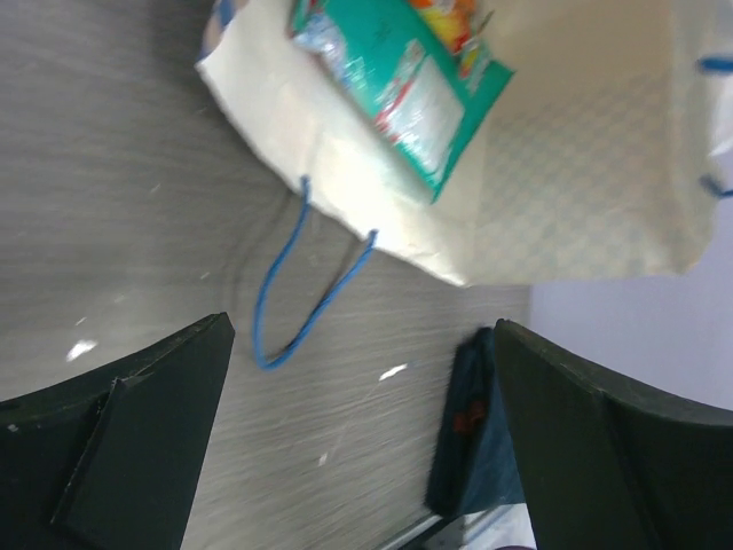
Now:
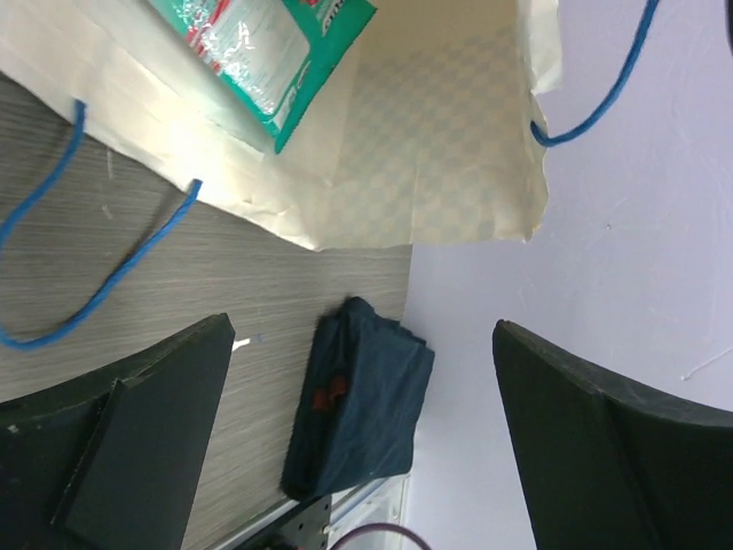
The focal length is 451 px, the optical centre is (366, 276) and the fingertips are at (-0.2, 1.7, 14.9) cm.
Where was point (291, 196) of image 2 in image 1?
[443, 239]
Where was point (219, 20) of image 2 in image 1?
[400, 104]
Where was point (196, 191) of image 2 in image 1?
[373, 240]
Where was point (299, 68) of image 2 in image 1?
[455, 131]
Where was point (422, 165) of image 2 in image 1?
[563, 208]
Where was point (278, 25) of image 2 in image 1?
[441, 100]
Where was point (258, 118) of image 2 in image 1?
[421, 177]
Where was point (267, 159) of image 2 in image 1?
[423, 209]
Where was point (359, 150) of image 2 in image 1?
[499, 196]
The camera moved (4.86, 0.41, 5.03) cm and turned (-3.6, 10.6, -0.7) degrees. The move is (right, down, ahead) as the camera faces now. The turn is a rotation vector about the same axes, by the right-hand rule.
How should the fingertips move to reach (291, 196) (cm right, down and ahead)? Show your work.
Match in image 1: (443, 239)
Lens distortion: small
Without the rotation = (443, 239) rotated by (3.6, -10.6, 0.7) degrees = (360, 211)
Shift in x = 360 − 291 = 69 px
Pixels from centre = 360 − 366 = -6 px
Depth = (focal length × move right − pixels from centre × move ahead) ÷ shift = (451 × 4.86 − (-6) × 5.03) ÷ 69 = (2191.86 − (-30.18)) ÷ 69 = 2222.04 ÷ 69 = 32.2 cm
Right of the camera = (x − centre x) × depth ÷ focal length = (291 − 366) × 32.2 ÷ 451 = -5.4 cm
Down from the camera = (y − centre y) × depth ÷ focal length = (196 − 276) × 32.2 ÷ 451 = -5.7 cm
From the fingertips = (right, down, depth) − fingertips = (-5.4, -5.7, 32.2) − (-0.2, 1.7, 14.9) = (-5.2, -7.4, 17.3) cm
Between the fingers? no
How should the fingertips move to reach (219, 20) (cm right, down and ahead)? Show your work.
Match in image 1: (400, 104)
Lens distortion: small
Without the rotation = (400, 104) rotated by (3.6, -10.6, 0.7) degrees = (318, 70)
Shift in x = 318 − 219 = 99 px
Pixels from centre = 318 − 366 = -48 px
Depth = (focal length × move right − pixels from centre × move ahead) ÷ shift = (451 × 4.86 − (-48) × 5.03) ÷ 99 = (2191.86 − (-241.44)) ÷ 99 = 2433.3 ÷ 99 = 24.6 cm
Right of the camera ≈ -8.1 cm
Down from the camera ≈ -14.2 cm
From the fingertips = (right, down, depth) − fingertips = (-8.1, -14.2, 24.6) − (-0.2, 1.7, 14.9) = (-7.9, -15.9, 9.7) cm
Between the fingers? no
